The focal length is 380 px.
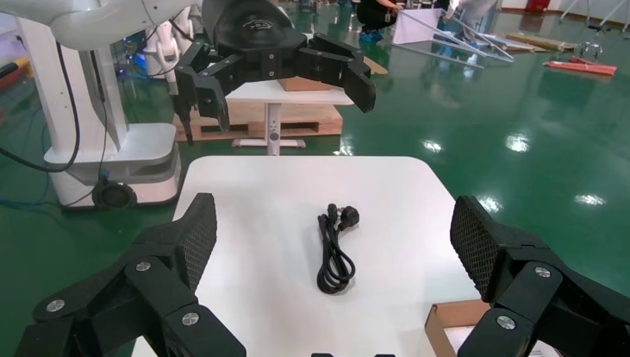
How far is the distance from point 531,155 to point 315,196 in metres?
2.06

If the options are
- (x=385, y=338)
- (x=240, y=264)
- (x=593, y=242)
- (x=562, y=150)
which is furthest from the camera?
(x=562, y=150)

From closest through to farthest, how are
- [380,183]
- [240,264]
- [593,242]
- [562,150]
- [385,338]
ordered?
[385,338], [240,264], [380,183], [593,242], [562,150]

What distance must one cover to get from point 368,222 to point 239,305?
274 millimetres

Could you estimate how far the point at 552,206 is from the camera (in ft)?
6.27

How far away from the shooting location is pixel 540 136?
8.273 ft

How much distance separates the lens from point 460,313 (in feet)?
1.61

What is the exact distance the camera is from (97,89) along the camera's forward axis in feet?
4.16

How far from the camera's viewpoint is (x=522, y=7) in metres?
5.84

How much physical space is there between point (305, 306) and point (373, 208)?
0.26m

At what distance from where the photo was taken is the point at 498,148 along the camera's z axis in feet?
7.83

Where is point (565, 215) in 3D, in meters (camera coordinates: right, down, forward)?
(1.244, 0.182, 1.854)

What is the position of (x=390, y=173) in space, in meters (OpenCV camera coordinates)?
(0.164, -0.010, 0.815)

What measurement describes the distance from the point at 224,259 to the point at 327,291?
176 millimetres

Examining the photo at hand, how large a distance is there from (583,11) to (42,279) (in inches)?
276.88

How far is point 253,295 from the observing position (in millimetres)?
547

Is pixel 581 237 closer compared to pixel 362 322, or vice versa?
pixel 362 322

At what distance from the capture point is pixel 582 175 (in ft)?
7.02

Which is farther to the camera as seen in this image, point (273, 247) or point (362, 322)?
point (273, 247)

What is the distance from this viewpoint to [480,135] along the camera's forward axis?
2.52 m

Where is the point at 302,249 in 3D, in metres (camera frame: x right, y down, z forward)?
(-0.022, 0.118, 0.623)

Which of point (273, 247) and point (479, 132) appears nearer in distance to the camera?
point (273, 247)

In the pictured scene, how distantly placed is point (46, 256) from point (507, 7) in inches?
263.93
